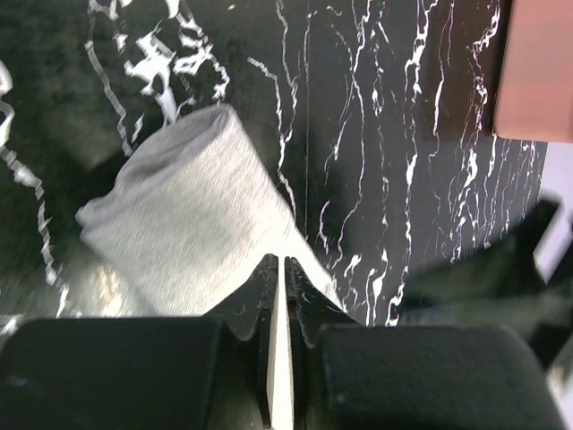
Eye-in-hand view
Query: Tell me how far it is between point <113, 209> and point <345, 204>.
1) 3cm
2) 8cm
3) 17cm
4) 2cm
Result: 3) 17cm
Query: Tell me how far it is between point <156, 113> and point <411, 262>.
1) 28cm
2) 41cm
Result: 1) 28cm
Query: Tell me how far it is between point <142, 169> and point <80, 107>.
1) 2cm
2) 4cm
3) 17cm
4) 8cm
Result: 2) 4cm
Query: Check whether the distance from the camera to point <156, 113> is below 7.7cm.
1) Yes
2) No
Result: 2) No
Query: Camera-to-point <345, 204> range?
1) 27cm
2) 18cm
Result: 1) 27cm
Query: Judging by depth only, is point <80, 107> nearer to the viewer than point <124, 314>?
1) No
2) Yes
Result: 2) Yes
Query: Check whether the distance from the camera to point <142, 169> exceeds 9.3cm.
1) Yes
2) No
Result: 1) Yes
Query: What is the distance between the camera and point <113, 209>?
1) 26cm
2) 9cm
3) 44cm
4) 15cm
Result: 4) 15cm
